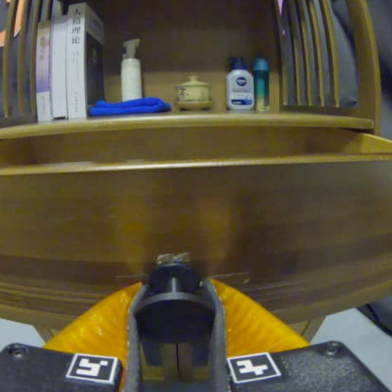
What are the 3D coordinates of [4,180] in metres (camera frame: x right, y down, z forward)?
(-0.104, -0.007, 0.121)

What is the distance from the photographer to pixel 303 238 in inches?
5.95

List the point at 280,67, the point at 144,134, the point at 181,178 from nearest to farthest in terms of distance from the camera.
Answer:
the point at 181,178
the point at 144,134
the point at 280,67

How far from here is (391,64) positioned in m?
0.586

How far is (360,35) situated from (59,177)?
15.31 inches

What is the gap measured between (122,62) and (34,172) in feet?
1.771

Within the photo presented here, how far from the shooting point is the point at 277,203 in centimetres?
13.9

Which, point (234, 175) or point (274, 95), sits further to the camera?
point (274, 95)

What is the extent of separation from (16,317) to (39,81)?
48.9 centimetres

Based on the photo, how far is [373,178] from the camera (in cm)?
13.7

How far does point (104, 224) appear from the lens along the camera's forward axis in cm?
13.7

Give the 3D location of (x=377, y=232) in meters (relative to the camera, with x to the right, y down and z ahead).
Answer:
(0.127, 0.032, 0.157)

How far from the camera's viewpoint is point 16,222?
133mm

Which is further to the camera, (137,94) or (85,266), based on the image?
(137,94)

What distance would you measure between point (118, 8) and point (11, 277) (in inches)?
27.43

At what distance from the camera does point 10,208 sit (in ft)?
0.421

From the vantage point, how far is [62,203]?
0.129 meters
